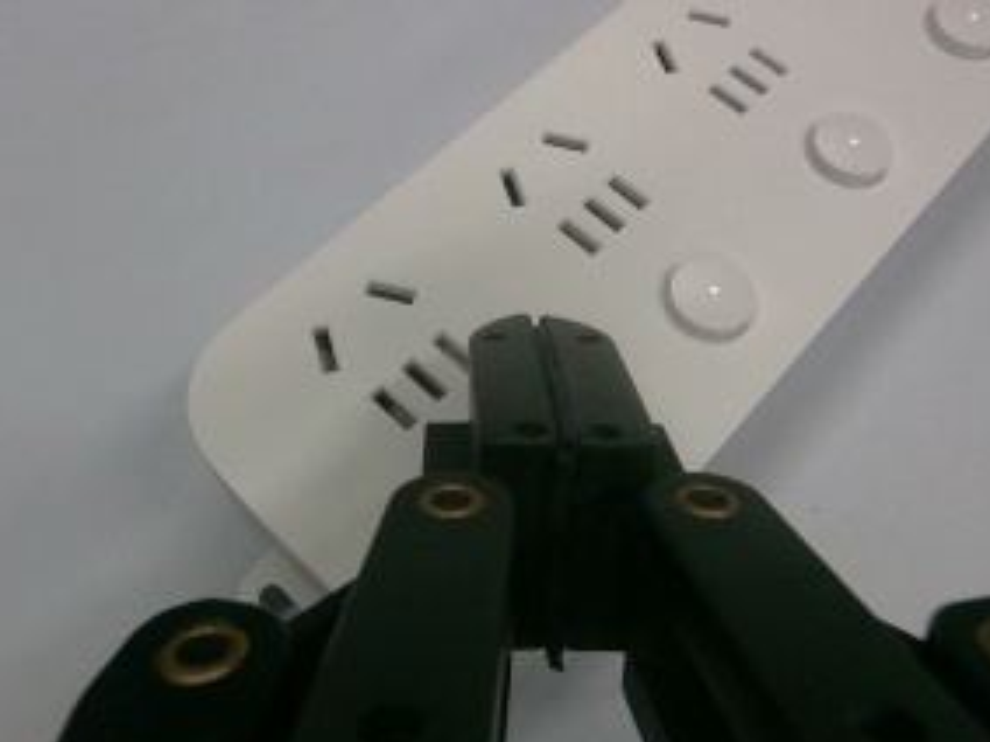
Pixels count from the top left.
**Question:** How much jaw opening does the round white button located at [851, 148] require?
**Answer:** 15mm

**Question:** What distance separates the power strip from the camera?
**Answer:** 131mm

**Question:** From this vantage point, how far off is the round white button located at [851, 148]?
**Answer:** 135mm

